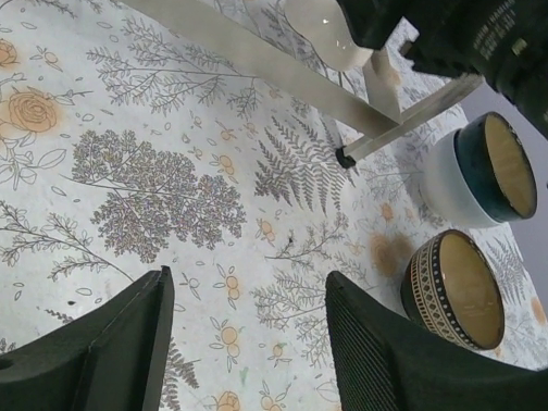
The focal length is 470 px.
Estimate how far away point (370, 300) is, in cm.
11.3
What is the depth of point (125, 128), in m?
0.312
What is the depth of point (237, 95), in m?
0.400
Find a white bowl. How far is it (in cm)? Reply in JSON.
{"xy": [447, 195], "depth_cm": 51.0}
